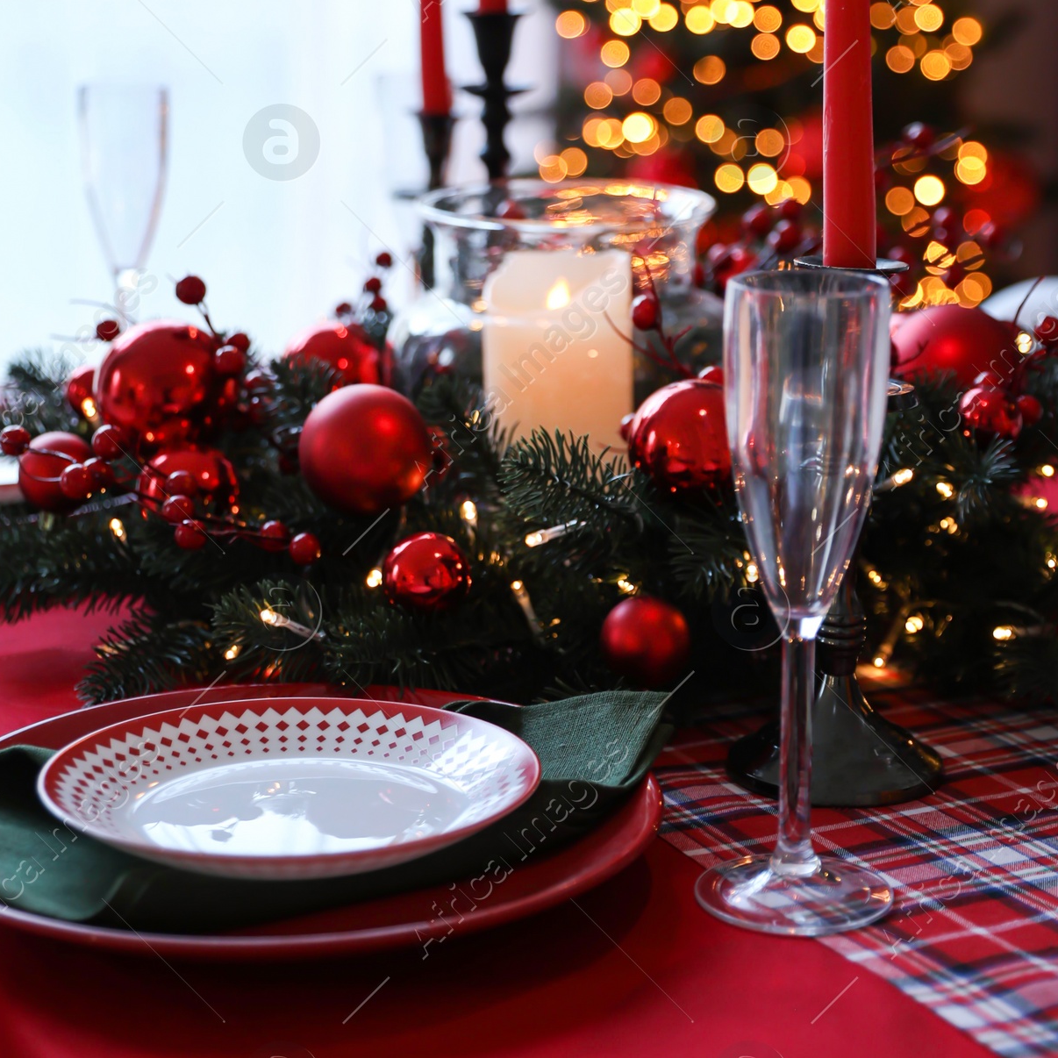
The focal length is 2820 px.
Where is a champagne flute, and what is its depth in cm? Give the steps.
Location: (804, 546)
Opposite edges: (792, 932), (811, 268)
Apparent size = sqrt((811 - 792)^2 + (932 - 268)^2) = 664 px
Real size ≈ 24.0 cm
Depth = focal length * real size / apparent size = 2820 * 24.0 / 664 = 101.9 cm
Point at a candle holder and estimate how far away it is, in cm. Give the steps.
Location: (554, 235)
Opposite edges: (403, 310), (693, 256)
Apparent size = sqrt((693 - 403)^2 + (310 - 256)^2) = 295 px
Real size ≈ 15.2 cm
Depth = focal length * real size / apparent size = 2820 * 15.2 / 295 = 145.3 cm
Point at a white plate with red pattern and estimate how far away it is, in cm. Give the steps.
Location: (287, 786)
Opposite edges: (43, 795), (539, 778)
Apparent size = sqrt((539 - 43)^2 + (795 - 778)^2) = 496 px
Real size ≈ 19.3 cm
Depth = focal length * real size / apparent size = 2820 * 19.3 / 496 = 109.7 cm
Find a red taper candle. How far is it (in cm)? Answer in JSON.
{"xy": [849, 47], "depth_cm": 111.2}
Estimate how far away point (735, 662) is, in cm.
130.5
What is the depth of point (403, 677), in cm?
122.6
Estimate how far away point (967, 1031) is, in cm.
98.3
